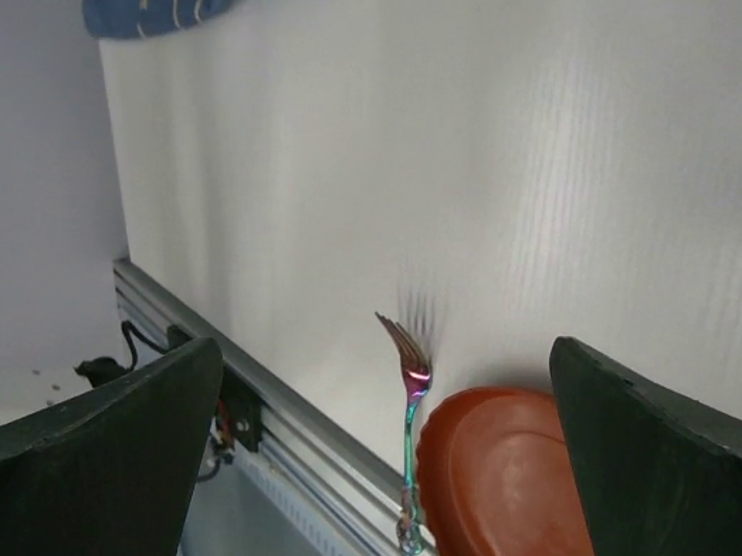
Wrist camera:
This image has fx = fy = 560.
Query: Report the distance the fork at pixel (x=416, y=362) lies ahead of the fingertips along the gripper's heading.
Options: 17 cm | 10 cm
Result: 10 cm
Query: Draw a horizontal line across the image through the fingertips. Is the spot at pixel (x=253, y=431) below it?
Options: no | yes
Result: yes
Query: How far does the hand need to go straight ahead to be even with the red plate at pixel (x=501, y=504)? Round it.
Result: 2 cm
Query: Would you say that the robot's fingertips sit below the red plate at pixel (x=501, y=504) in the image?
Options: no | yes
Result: no
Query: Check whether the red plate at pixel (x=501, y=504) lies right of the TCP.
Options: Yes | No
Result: Yes
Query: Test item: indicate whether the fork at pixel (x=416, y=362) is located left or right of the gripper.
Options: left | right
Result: right
